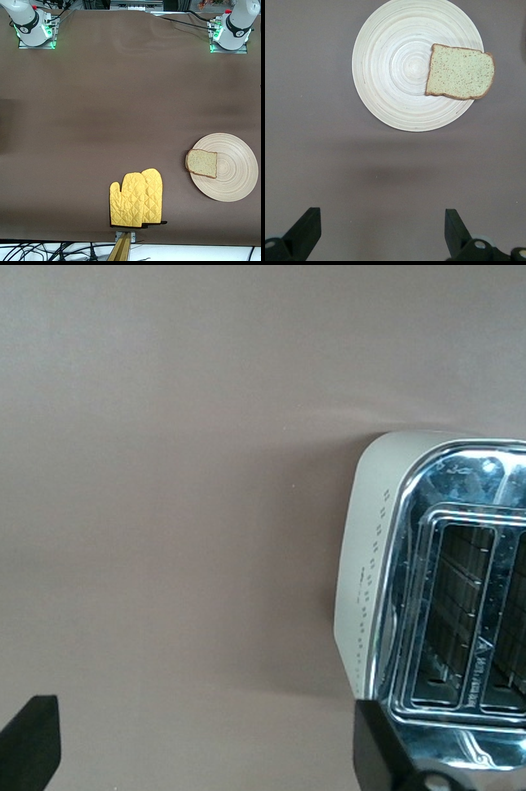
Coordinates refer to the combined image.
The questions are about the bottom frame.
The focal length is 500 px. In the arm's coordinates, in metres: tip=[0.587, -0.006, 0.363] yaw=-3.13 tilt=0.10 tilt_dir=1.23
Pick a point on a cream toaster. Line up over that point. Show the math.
Cream toaster: pixel (481, 591)
Spot straight below the gripper: (242, 512)
Offset right in the picture: about 0.174 m
Offset up in the picture: about -0.027 m
Picture right, in the arm's axes = (cos(yaw), sin(yaw)) = (cos(-3.13), sin(-3.13)) = (-1.000, -0.012)
Picture up, in the arm's axes = (-sin(yaw), cos(yaw)) = (0.012, -1.000)
Move = offset right * picture right + offset up * picture up = 0.174 * (-1.000, -0.012) + (-0.027) * (0.012, -1.000) = (-0.174, 0.025) m
Target = tip + move = (0.587, -0.006) + (-0.174, 0.025) = (0.413, 0.019) m
Length of the move = sqrt((-0.174)^2 + 0.025^2) = 0.176 m
Already lined up (within 0.02 m)? 0.176 >= 0.02, so no
